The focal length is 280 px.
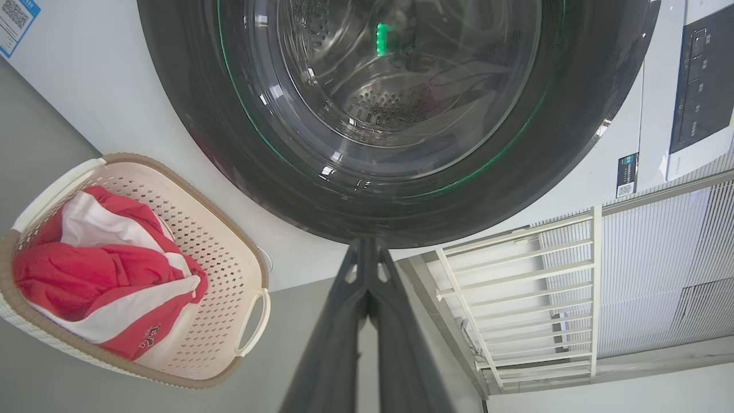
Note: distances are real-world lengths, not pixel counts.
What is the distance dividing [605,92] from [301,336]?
0.76 m

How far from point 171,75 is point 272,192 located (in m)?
0.17

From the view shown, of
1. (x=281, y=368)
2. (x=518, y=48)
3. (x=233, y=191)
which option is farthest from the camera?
(x=281, y=368)

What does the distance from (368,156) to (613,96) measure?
11.01 inches

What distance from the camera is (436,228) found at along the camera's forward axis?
0.39 metres

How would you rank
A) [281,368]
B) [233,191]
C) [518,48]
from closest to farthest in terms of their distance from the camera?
1. [518,48]
2. [233,191]
3. [281,368]

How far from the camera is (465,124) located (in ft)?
1.17

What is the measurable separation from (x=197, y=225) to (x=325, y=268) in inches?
8.93

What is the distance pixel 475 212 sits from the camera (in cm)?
37.1

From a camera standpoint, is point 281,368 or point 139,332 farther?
point 281,368

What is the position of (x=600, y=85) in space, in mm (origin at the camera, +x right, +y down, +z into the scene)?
(233, -113, 270)

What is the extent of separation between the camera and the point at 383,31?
0.34 m

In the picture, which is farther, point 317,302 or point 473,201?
point 317,302

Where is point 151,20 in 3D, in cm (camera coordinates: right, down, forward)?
(-21.6, -17.9, 26.7)

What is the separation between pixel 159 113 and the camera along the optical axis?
35.9 cm

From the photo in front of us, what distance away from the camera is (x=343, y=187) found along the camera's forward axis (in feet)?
1.26

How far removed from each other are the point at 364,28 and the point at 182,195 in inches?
13.70

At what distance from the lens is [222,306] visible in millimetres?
462

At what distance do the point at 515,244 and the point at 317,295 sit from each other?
112.6 centimetres

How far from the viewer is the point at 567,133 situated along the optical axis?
0.981 feet

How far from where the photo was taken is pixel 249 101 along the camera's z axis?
1.057 feet

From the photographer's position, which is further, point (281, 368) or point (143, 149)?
point (281, 368)

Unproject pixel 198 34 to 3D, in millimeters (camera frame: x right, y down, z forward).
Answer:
(-170, -167, 275)
